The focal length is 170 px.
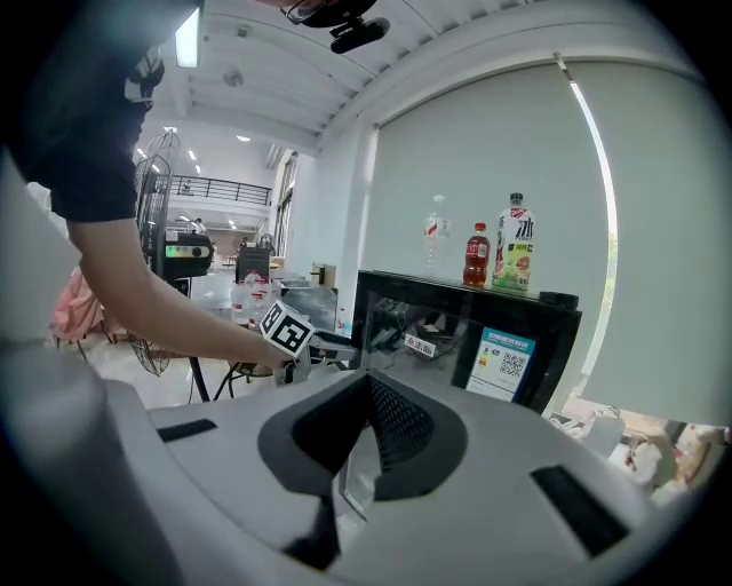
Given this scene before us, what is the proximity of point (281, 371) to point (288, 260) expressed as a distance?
334.7 centimetres

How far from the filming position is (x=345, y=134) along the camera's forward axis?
1.615 metres

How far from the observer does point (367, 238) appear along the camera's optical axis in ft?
5.434

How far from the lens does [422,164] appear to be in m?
1.140

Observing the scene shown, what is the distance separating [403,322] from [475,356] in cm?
13.2

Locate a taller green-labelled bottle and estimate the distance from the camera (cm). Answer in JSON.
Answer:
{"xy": [518, 243], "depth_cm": 29.2}

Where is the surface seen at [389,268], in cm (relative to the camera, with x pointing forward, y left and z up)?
(143.2, -16.7, 15.2)

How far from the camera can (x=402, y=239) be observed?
1.327 m

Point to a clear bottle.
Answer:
[435, 235]

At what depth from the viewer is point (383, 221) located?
1.482 meters

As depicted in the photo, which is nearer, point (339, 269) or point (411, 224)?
point (411, 224)

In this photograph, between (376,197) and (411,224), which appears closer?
(411,224)

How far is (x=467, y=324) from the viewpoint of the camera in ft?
0.715

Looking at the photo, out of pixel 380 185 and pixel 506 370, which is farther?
pixel 380 185

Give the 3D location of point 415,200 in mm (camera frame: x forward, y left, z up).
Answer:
(1216, -351, 652)

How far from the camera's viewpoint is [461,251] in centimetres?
96.6

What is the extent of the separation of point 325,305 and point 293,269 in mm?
1730

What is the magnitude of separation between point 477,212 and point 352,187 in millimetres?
1142

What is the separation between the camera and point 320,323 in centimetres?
156.7

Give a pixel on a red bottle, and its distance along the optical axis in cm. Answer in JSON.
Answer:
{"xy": [477, 254], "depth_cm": 39.8}
